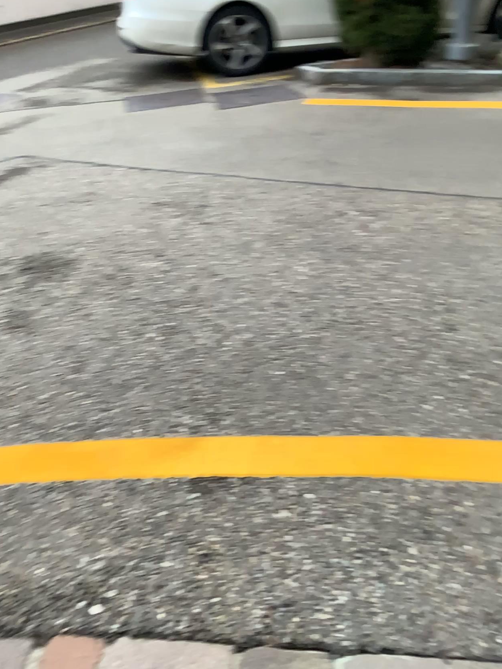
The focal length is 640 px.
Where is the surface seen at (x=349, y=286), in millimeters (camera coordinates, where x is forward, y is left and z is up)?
(2564, -395, 193)

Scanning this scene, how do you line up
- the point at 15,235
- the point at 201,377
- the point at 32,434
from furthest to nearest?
the point at 15,235 → the point at 201,377 → the point at 32,434

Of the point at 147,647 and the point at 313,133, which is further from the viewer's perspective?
the point at 313,133

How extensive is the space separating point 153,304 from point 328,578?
141 cm

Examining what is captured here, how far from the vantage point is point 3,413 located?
2.10 m

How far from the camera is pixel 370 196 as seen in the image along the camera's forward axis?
10.8 ft

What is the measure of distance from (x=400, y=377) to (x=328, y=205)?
1442 millimetres

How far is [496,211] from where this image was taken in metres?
3.01

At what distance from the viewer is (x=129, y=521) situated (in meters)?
1.69

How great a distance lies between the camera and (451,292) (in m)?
2.45

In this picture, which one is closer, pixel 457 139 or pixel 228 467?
pixel 228 467

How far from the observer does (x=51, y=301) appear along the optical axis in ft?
8.86

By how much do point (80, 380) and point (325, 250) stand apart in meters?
1.24

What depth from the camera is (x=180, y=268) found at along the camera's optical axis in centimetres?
283

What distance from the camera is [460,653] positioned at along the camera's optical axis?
1.32 metres

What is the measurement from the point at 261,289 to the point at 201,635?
148cm

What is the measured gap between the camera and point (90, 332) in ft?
8.10

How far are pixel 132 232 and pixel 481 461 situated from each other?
2111 millimetres

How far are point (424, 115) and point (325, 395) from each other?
125 inches

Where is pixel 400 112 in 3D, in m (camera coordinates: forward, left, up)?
(4.61, -1.09, 1.63)

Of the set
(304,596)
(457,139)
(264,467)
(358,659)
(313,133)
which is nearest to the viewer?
(358,659)

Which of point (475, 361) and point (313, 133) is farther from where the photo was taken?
point (313, 133)

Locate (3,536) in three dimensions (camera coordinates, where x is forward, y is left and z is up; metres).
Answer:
(1.67, 0.65, -0.53)
